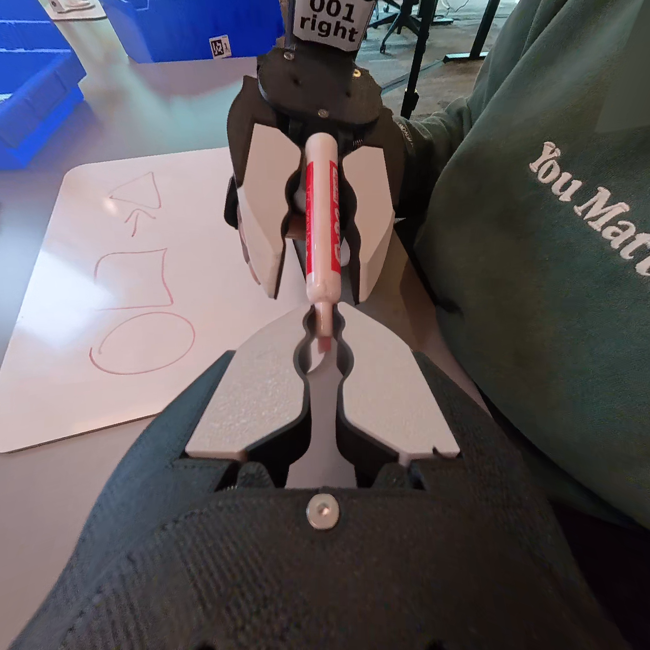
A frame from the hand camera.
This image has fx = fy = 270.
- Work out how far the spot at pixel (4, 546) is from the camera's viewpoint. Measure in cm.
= 14.8
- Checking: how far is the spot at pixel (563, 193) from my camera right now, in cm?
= 16.1
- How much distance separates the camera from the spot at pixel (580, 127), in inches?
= 6.1
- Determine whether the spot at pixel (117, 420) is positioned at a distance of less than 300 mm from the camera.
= yes
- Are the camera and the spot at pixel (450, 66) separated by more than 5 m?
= no
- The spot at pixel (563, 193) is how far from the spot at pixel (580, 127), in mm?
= 35
